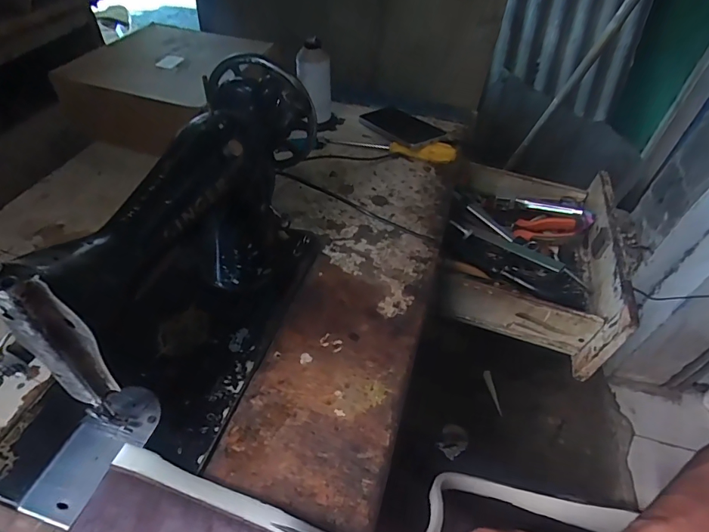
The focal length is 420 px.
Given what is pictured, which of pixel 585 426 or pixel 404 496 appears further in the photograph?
pixel 585 426

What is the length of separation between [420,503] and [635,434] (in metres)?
0.654

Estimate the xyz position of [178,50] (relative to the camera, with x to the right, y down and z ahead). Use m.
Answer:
(-0.291, -0.357, 0.698)

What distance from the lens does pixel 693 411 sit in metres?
1.255

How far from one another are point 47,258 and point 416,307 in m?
0.350

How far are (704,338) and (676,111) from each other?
3.359 ft

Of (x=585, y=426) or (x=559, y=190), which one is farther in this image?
(x=585, y=426)

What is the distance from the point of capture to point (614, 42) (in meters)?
1.398

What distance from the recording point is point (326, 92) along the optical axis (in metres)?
0.742

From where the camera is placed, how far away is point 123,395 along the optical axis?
0.396 metres

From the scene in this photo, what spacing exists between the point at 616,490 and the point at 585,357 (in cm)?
68.9

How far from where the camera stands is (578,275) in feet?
2.297

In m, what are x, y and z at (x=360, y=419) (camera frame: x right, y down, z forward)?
(0.006, 0.143, 0.393)

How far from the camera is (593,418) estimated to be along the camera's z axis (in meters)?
1.201

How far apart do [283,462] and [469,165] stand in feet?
2.076

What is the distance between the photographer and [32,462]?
35.4 cm

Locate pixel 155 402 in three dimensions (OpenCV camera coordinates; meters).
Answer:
(-0.186, 0.128, 0.394)

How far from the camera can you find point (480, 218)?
2.382 ft

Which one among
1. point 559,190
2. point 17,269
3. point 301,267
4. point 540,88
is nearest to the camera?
point 17,269

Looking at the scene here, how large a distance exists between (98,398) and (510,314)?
1.718ft

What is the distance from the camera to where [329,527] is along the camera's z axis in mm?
329

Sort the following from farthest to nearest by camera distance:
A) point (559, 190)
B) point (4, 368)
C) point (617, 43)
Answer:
point (617, 43) > point (559, 190) > point (4, 368)

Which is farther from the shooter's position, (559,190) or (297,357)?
(559,190)
